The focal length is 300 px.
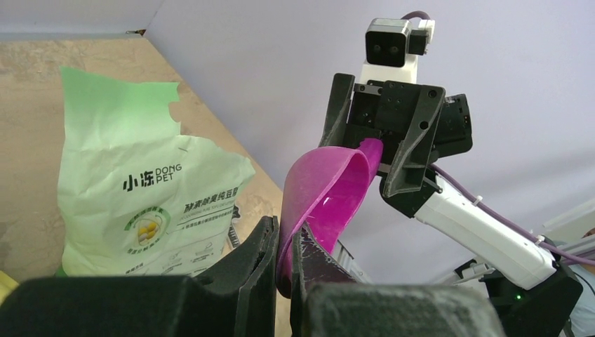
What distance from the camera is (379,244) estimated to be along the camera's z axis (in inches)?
33.12

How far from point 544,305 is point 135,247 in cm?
48.4

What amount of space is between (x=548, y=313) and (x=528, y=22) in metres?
0.509

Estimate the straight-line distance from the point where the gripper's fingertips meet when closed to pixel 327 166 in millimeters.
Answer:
35

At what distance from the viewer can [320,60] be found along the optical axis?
683 mm

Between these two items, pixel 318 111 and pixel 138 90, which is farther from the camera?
pixel 318 111

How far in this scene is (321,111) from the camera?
0.729 meters

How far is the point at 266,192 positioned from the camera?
2.502 ft

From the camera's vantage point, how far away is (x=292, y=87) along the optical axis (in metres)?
0.725

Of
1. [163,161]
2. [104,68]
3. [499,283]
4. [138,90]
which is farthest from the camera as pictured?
[104,68]

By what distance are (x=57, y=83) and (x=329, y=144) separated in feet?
1.660

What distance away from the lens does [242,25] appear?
2.294 feet

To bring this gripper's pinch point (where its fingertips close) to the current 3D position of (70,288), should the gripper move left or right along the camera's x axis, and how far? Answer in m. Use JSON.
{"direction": "left", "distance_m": 0.017}

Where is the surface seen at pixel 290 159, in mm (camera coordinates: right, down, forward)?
(-31, -31, 802)

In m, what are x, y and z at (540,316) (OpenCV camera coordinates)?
(0.308, 0.188, 0.385)

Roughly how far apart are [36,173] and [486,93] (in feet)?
2.628

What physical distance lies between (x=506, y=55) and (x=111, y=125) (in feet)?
2.263

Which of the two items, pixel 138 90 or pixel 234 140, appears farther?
pixel 234 140

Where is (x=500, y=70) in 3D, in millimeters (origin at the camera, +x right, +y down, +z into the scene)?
(403, -204, 605)

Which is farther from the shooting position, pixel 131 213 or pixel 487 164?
pixel 487 164

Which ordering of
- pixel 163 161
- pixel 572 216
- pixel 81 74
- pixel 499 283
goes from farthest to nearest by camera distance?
pixel 572 216, pixel 499 283, pixel 163 161, pixel 81 74

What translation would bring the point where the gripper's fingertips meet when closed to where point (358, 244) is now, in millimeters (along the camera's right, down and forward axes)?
(170, 184, 712)

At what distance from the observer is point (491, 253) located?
0.398 metres

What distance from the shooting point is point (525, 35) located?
1.876 feet

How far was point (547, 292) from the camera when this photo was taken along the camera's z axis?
1.235 ft

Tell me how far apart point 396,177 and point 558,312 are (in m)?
0.326

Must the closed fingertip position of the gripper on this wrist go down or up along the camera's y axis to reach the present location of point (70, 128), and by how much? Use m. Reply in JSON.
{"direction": "up", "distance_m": 0.052}
